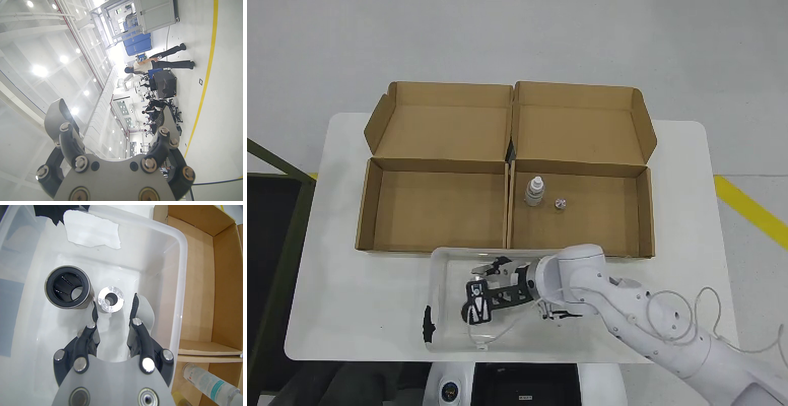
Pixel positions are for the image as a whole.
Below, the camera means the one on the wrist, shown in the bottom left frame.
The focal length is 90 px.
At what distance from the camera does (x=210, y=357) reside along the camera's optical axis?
0.132 meters

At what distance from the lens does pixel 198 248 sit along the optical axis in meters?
0.228

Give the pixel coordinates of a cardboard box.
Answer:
(223,285)

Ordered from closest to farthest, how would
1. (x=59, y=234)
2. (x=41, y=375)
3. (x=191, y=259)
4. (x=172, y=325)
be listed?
(x=172, y=325)
(x=59, y=234)
(x=41, y=375)
(x=191, y=259)

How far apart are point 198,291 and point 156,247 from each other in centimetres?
18.2

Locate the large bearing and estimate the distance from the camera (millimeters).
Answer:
(85, 296), 106 millimeters

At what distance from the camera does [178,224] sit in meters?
0.223

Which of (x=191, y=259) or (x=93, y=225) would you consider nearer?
(x=93, y=225)

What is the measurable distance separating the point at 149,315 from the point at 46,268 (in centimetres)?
19.8

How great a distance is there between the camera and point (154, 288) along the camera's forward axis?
5.74 inches

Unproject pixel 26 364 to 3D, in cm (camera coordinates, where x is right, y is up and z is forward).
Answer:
(-16.6, -11.3, 14.7)

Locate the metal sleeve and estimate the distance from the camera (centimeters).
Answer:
(118,304), 13.2 centimeters

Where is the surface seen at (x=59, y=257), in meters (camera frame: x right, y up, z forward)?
(-0.114, 0.085, 0.172)

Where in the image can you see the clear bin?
[177,286]

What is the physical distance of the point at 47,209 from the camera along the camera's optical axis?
0.091m

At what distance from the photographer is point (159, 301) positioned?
0.409 feet

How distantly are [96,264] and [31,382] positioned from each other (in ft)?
0.835

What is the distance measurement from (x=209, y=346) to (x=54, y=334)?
304 mm

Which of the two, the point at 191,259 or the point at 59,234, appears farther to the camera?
the point at 191,259

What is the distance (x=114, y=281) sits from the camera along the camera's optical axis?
0.187 meters

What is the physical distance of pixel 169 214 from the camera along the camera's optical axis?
0.217 m
